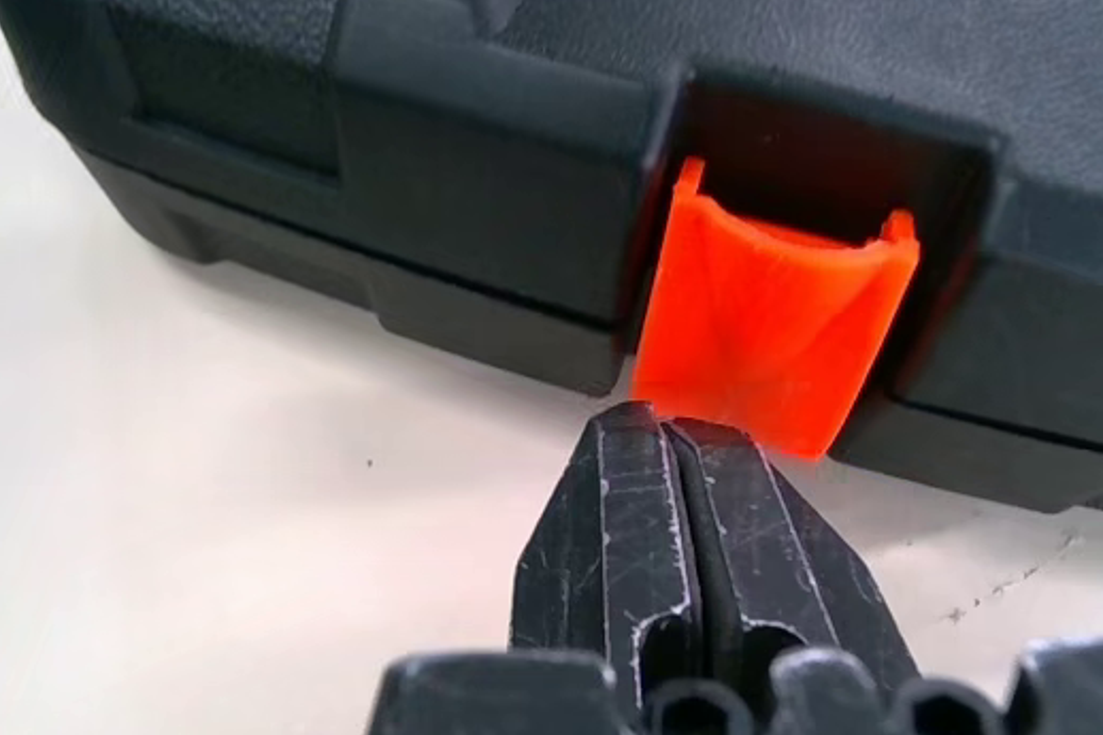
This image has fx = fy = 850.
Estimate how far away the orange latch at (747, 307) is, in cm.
9.0
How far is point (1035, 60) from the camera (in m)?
0.088
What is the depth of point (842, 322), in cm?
8.8
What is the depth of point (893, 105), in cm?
8.3
